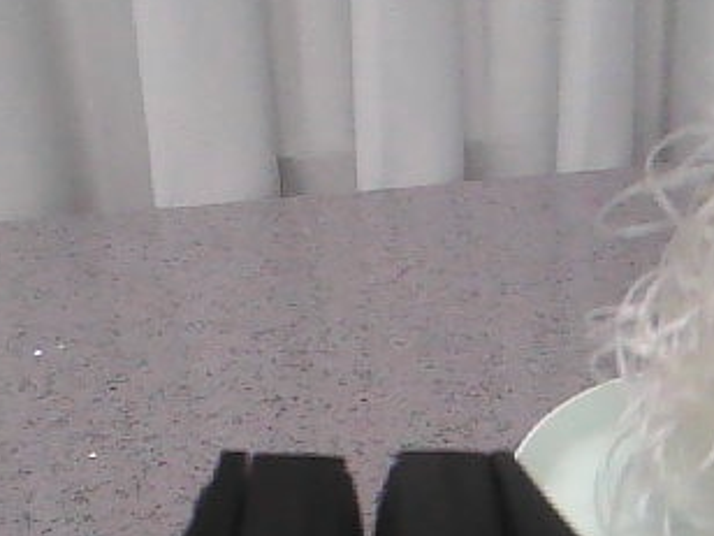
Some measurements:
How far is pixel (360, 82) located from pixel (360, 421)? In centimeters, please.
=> Approximately 29 centimetres.
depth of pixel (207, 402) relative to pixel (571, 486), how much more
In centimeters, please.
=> Approximately 9 centimetres.
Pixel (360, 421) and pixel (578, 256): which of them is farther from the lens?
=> Pixel (578, 256).
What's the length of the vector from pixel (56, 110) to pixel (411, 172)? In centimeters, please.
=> Approximately 23 centimetres.
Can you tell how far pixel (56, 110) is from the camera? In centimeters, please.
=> Approximately 74 centimetres.
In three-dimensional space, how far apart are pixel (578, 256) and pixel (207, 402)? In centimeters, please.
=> Approximately 23 centimetres.
